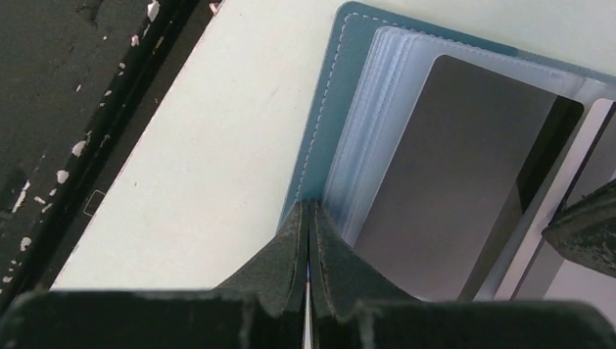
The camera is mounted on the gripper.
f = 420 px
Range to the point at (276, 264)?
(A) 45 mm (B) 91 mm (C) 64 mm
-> B
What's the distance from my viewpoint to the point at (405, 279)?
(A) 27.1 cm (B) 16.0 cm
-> B
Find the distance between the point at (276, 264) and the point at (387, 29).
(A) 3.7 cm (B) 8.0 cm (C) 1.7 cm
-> B
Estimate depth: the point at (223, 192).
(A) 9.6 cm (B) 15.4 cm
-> B
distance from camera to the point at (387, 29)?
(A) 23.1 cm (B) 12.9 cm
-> B
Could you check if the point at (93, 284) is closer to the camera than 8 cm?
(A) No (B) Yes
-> A
